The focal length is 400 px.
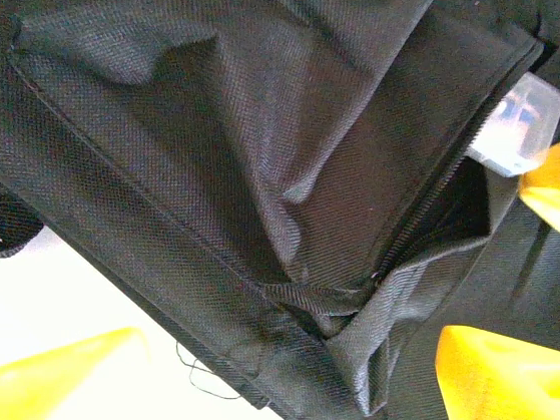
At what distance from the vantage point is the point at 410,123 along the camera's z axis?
146mm

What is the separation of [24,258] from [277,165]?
0.125 meters

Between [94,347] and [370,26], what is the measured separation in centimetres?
12.4

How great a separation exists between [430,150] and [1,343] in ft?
0.629

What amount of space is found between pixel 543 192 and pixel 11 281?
0.233 m

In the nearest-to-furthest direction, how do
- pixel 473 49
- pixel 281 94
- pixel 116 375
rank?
pixel 116 375 → pixel 281 94 → pixel 473 49

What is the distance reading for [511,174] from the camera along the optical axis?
0.568 feet

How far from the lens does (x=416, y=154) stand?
144 millimetres

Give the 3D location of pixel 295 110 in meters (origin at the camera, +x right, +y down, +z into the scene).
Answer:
(0.005, -0.033, 0.130)

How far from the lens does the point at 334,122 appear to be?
0.432 ft

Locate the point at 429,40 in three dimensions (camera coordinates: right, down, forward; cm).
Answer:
(5.9, -6.6, 15.1)

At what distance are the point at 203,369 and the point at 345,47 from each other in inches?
6.14

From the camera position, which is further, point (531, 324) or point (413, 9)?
point (531, 324)

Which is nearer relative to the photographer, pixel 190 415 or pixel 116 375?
pixel 116 375

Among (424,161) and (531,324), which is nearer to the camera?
(424,161)

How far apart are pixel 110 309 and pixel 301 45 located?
141 mm

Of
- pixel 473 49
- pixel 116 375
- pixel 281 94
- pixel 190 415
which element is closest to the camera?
pixel 116 375

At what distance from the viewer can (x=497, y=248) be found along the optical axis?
0.660 feet

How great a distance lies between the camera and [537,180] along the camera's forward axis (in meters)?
0.168

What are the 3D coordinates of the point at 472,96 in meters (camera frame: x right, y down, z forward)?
(0.073, -0.043, 0.147)

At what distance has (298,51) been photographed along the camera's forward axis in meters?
0.131

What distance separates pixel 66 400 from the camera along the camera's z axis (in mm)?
63

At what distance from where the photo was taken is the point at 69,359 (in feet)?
0.250
